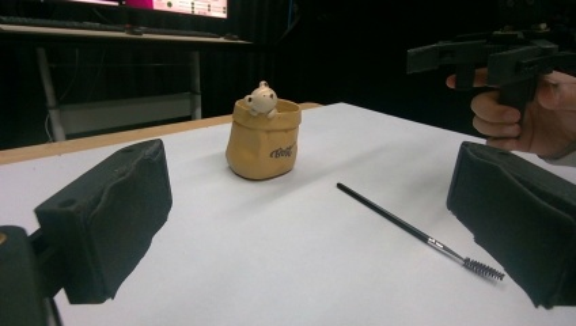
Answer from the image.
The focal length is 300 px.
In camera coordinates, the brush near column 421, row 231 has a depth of 26.6 centimetres.
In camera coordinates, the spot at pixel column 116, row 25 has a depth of 145.1 centimetres.
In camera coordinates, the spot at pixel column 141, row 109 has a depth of 172.3 centimetres.
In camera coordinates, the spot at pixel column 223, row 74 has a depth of 247.6 centimetres.
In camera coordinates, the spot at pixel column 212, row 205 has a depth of 28.0 centimetres.
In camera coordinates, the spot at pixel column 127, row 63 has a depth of 177.5 centimetres.
